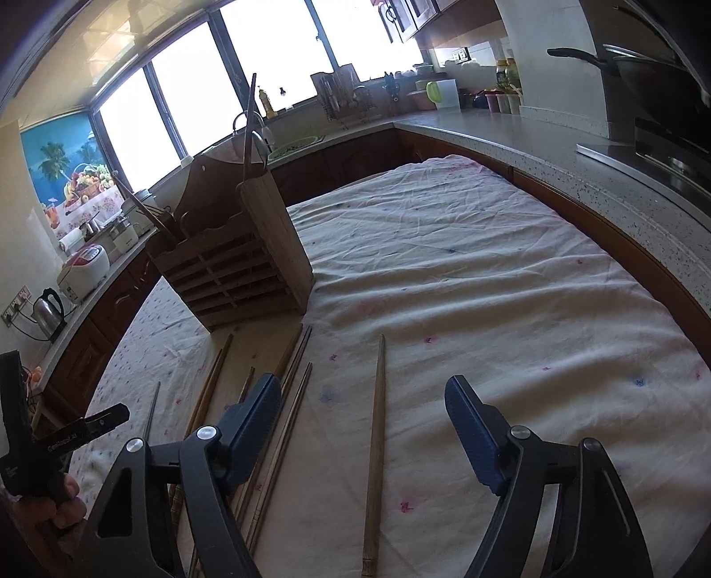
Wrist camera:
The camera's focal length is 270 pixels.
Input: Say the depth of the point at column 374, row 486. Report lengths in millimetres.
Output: 131 millimetres
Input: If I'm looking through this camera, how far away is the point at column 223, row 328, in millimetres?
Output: 296 millimetres
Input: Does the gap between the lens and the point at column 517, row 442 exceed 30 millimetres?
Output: yes
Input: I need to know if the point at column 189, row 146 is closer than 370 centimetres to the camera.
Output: yes
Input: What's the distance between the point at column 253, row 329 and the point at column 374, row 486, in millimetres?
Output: 205 millimetres
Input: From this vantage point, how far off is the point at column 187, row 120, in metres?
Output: 1.408 metres
